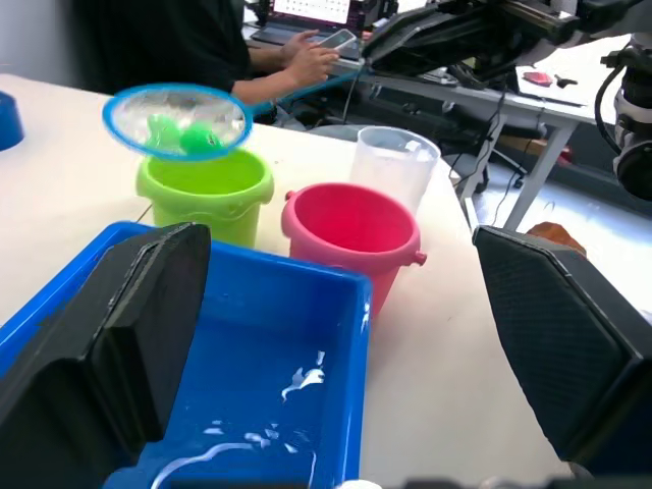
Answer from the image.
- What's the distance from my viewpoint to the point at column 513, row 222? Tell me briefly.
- Looks like 1.254 metres.
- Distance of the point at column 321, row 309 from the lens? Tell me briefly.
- Looks like 0.274 metres.
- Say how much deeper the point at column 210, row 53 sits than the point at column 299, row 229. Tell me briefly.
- 0.639 metres, approximately.
